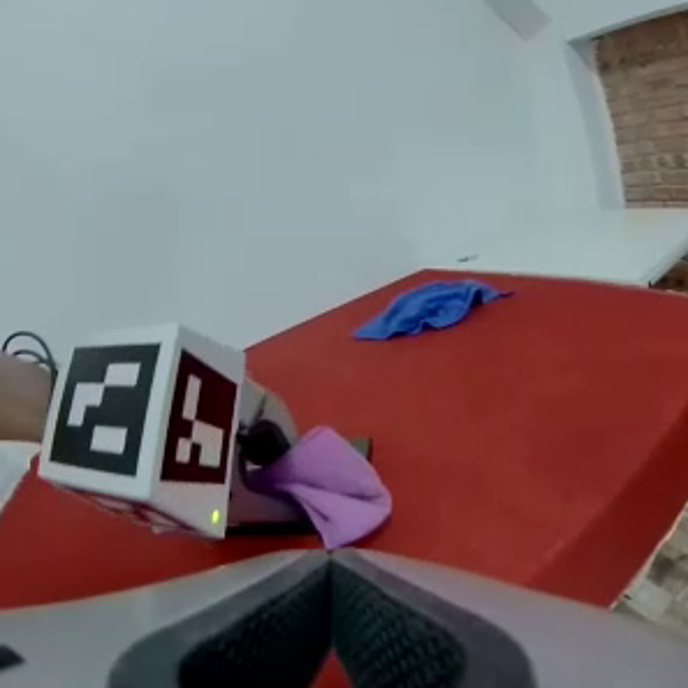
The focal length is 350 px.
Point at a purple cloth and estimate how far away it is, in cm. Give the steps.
Location: (325, 476)
Edges: (286, 452), (367, 532)
Size in the image = sqrt((367 - 286)^2 + (532 - 452)^2) = 114 px
Physical size ≈ 8.7 cm
Distance = focal length * physical size / size in the image = 350 * 8.7 / 114 = 26.7 cm
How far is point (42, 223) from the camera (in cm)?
63.9
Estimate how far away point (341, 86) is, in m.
0.791
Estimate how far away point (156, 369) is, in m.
0.125
